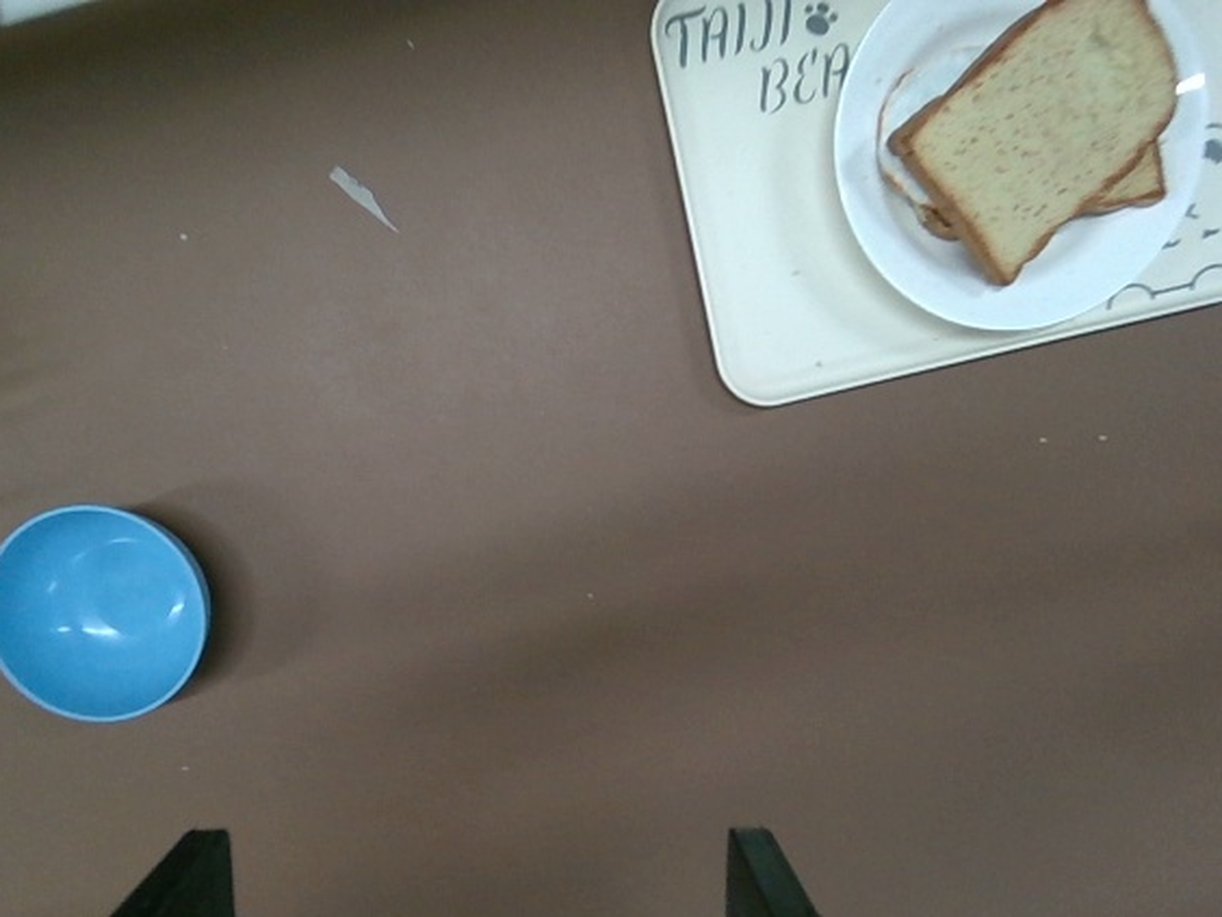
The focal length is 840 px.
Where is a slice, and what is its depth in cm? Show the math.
Location: (1064, 102)
Endpoints: (989, 48), (1111, 192)
Span in pixels = sqrt((1111 - 989)**2 + (192 - 48)**2) = 189 px
Physical span ~ 11.0 cm
Distance from the camera = focal length * physical span / span in pixels = 840 * 11.0 / 189 = 48.9 cm
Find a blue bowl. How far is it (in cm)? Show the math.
Location: (92, 597)
Endpoints: (60, 712), (127, 512)
Span in pixels = sqrt((127 - 60)**2 + (712 - 512)**2) = 211 px
Physical span ~ 13.1 cm
Distance from the camera = focal length * physical span / span in pixels = 840 * 13.1 / 211 = 52.2 cm
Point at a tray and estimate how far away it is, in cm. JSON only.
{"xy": [804, 319], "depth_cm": 54.2}
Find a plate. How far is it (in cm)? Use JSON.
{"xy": [1095, 259], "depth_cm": 51.9}
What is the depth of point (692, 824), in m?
0.587
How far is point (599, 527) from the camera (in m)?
0.558
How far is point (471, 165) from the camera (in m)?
0.524
